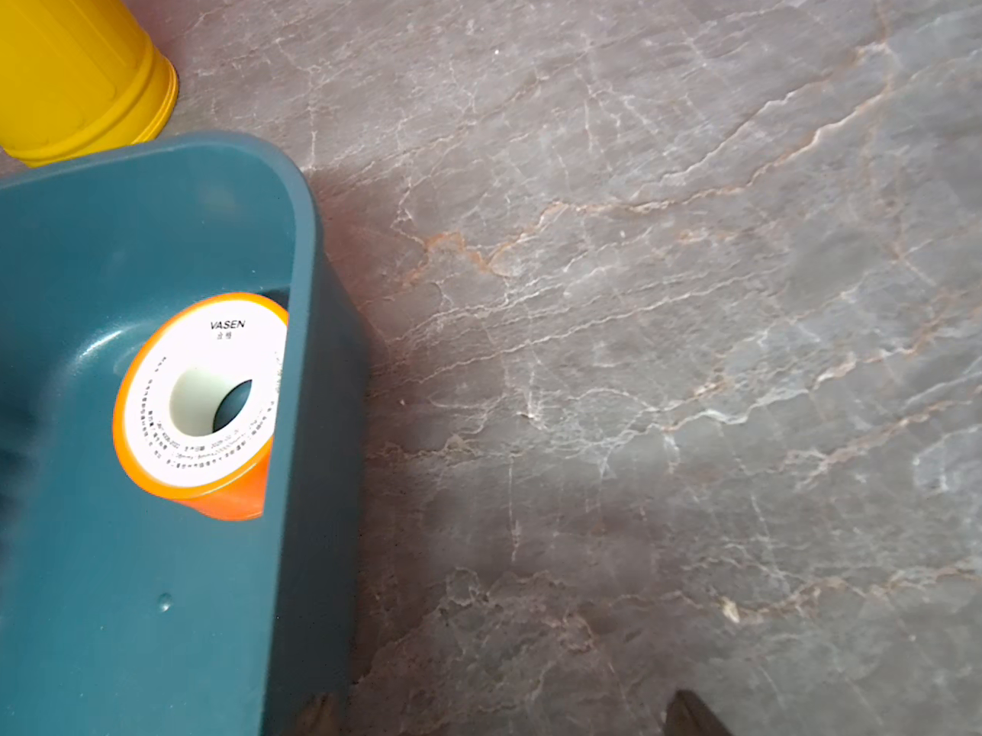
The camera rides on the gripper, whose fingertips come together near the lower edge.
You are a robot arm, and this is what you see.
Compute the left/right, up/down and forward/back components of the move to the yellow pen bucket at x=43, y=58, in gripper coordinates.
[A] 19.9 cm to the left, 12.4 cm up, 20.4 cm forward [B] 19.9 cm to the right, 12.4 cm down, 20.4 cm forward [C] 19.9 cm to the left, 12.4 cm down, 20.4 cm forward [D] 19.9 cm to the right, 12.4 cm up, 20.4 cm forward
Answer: [A] 19.9 cm to the left, 12.4 cm up, 20.4 cm forward
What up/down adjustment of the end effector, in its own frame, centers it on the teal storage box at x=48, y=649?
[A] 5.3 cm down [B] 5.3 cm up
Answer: [A] 5.3 cm down
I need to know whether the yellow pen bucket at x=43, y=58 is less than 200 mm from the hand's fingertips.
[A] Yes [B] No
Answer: [B] No
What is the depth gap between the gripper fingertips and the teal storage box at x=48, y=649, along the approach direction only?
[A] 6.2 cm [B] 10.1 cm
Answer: [A] 6.2 cm
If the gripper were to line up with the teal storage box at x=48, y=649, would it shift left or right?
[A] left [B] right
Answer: [A] left
